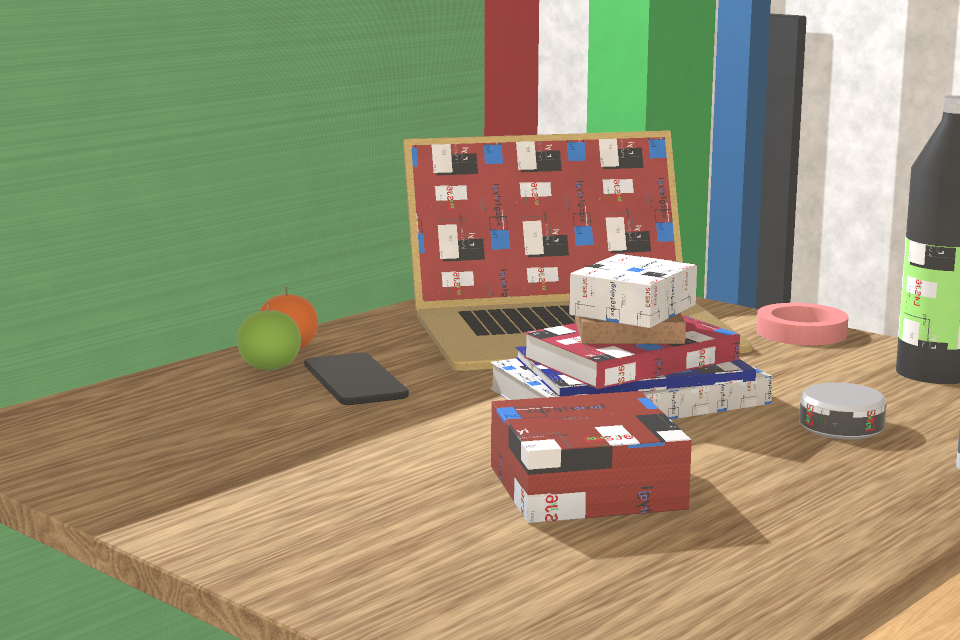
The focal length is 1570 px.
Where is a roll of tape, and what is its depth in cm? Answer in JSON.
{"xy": [802, 323], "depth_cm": 188.7}
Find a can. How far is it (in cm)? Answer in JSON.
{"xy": [842, 410], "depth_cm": 155.1}
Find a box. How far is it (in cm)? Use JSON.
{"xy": [589, 456], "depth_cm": 135.0}
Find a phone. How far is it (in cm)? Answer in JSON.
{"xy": [356, 378], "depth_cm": 172.5}
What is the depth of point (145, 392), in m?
1.702
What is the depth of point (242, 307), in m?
2.035
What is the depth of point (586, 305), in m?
1.637
